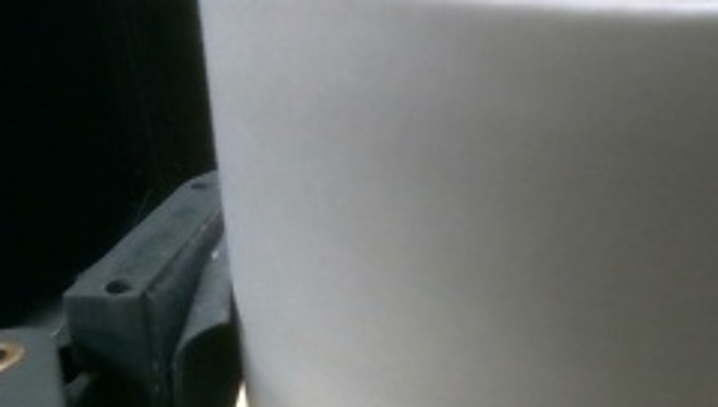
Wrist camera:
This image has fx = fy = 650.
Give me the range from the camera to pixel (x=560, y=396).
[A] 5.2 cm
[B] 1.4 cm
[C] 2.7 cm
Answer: A
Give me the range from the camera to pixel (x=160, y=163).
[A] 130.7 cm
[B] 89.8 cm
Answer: A
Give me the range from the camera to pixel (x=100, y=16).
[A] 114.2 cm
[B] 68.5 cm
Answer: A
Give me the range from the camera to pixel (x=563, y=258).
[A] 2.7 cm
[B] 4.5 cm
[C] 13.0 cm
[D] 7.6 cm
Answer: B
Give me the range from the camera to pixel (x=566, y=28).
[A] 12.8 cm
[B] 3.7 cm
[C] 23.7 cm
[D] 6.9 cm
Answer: B
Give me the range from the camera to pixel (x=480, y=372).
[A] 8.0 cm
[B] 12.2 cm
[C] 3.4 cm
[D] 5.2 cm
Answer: D
